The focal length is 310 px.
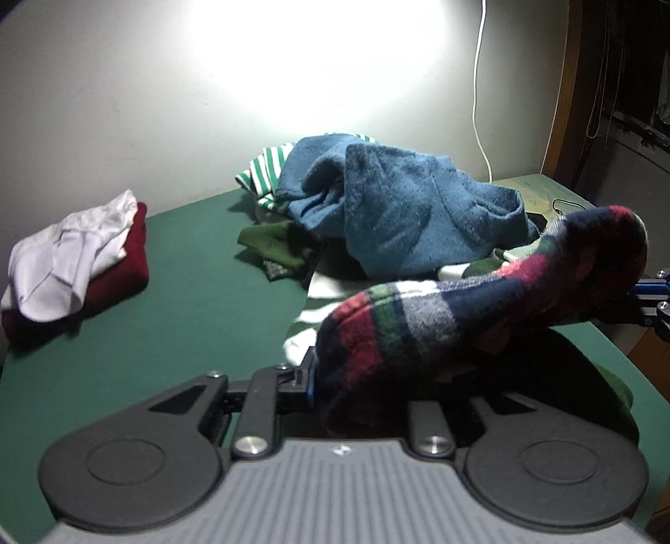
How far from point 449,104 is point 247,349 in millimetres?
767

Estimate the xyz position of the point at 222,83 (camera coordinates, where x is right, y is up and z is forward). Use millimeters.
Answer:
(-224, 360, 461)

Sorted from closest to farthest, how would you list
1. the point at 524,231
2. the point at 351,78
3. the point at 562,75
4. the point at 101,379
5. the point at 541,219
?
the point at 101,379
the point at 524,231
the point at 351,78
the point at 541,219
the point at 562,75

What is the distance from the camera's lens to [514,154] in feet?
3.117

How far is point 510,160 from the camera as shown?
959 mm

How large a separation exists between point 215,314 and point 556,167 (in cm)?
135.5

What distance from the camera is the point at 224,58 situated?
0.433 meters

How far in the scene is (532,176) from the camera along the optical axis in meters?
1.001

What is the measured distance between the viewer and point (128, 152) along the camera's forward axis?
1.443 feet

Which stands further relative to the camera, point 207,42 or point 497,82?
point 497,82

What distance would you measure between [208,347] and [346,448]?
27.4 centimetres

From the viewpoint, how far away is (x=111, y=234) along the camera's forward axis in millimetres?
334

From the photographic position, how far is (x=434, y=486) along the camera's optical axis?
0.161 feet

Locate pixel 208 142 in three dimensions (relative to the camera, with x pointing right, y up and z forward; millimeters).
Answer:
(-258, 262, 516)

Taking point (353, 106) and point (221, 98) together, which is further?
point (353, 106)

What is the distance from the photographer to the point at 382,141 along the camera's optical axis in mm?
689

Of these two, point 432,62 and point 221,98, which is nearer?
point 221,98

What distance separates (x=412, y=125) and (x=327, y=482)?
2.594ft

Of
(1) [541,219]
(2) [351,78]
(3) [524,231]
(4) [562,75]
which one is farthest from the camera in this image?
(4) [562,75]

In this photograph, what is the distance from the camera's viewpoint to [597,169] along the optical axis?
1.514 meters

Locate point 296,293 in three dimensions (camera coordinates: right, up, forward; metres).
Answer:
(-0.056, -0.015, 0.359)

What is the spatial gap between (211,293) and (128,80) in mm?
420

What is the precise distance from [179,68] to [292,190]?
32.8 cm
